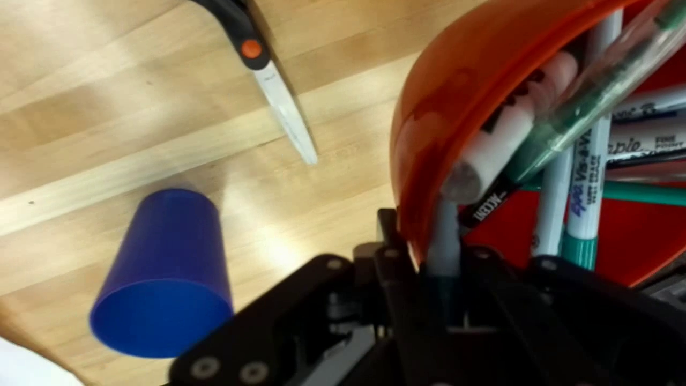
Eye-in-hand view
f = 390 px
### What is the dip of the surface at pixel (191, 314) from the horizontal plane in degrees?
81

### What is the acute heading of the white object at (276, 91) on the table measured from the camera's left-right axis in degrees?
71

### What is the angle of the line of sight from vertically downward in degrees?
41

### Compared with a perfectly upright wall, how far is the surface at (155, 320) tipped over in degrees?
7

